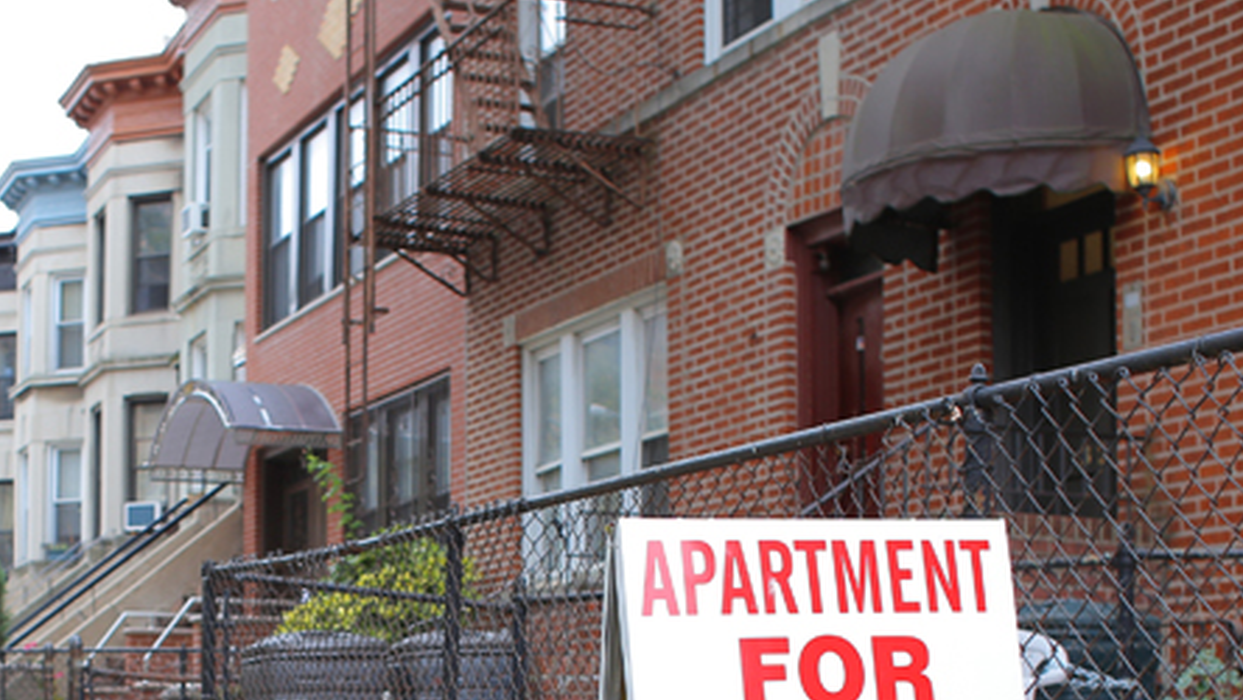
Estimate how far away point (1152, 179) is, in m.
8.594
